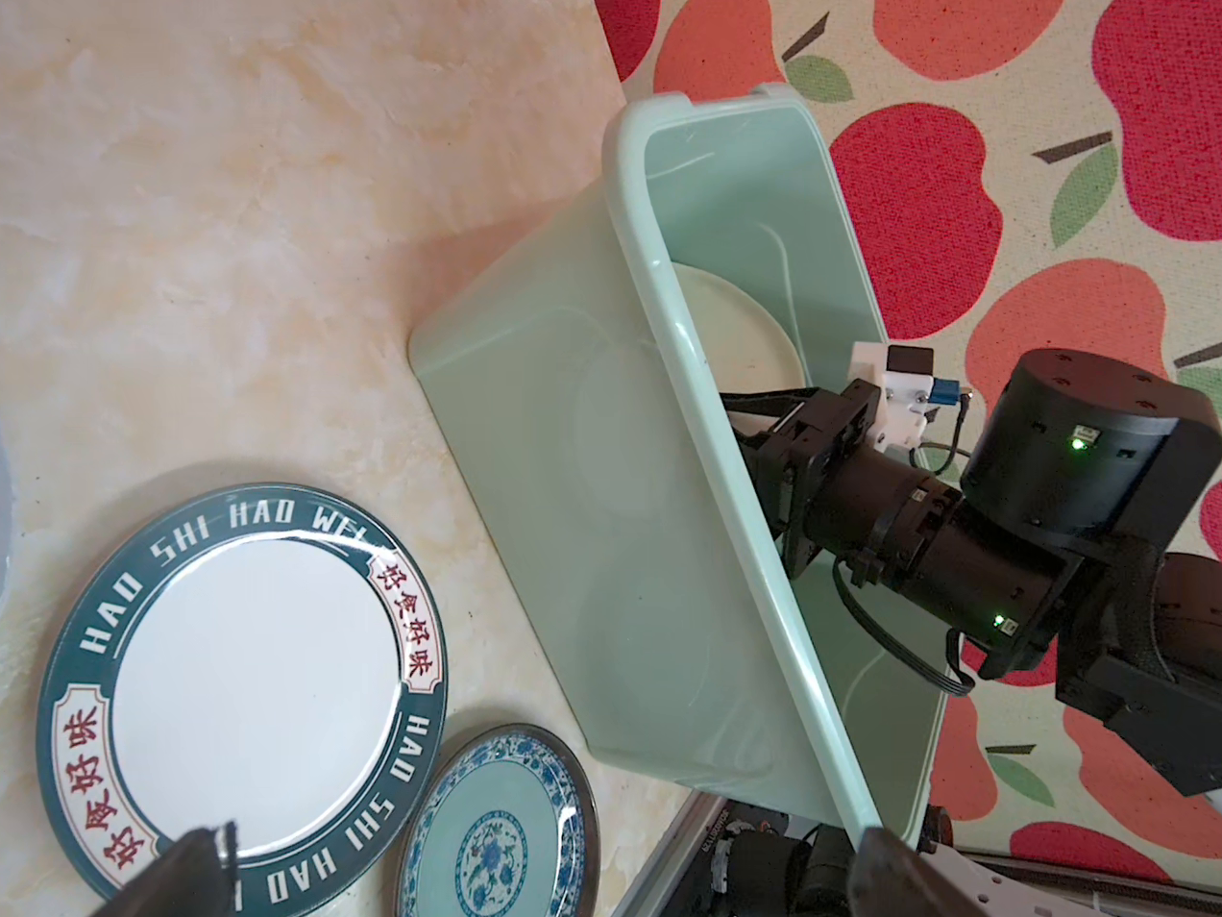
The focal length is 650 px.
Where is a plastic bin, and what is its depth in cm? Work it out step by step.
Position in the image: (728, 683)
Endpoints: (595, 182), (797, 813)
Size in the image = sqrt((797 - 595)**2 + (813 - 182)**2) = 663 px
Real size ~ 30.0 cm
Distance = focal length * real size / size in the image = 650 * 30.0 / 663 = 29.4 cm
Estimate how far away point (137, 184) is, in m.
0.302
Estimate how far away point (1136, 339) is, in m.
0.503
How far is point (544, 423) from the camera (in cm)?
34.3
